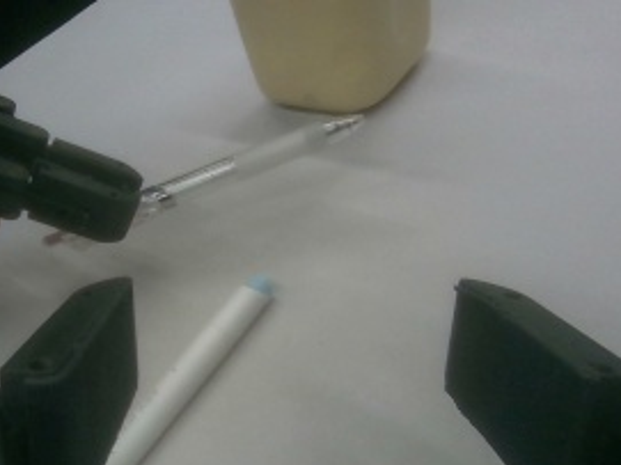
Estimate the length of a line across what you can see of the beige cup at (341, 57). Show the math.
Real size ≈ 9.5 cm
Endpoints: (248, 57), (422, 57)
Size in the image = 422 − 248 = 174 px
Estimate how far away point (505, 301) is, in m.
0.087
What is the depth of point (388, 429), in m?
0.157
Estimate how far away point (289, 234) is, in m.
0.227
